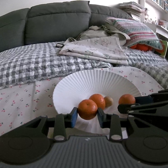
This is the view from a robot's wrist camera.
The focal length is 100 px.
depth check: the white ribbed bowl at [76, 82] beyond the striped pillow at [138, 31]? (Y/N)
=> N
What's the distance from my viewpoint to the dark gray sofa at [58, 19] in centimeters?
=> Depth: 66.4 cm.
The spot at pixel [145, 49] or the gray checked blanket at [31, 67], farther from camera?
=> the spot at pixel [145, 49]
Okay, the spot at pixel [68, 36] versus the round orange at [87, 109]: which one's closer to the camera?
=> I'd say the round orange at [87, 109].
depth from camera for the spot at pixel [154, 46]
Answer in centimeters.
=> I'd estimate 52.7 cm.
